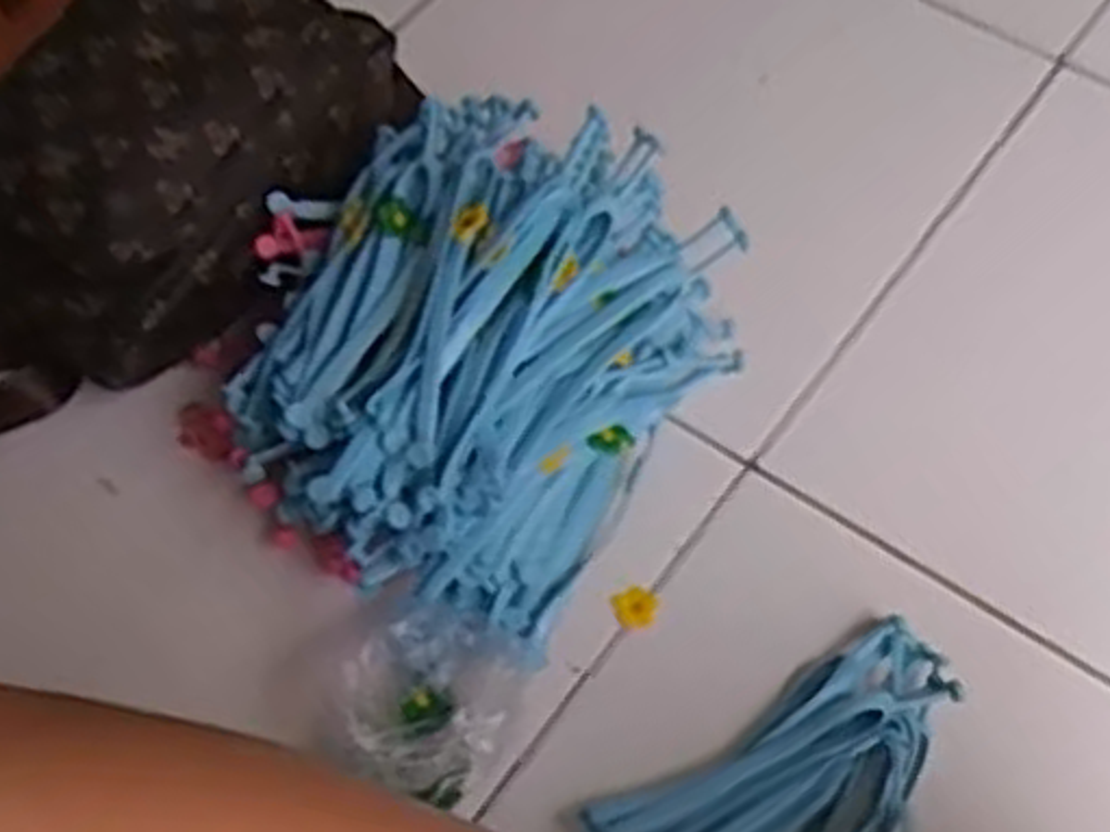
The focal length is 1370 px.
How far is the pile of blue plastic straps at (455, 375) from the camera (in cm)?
73.3
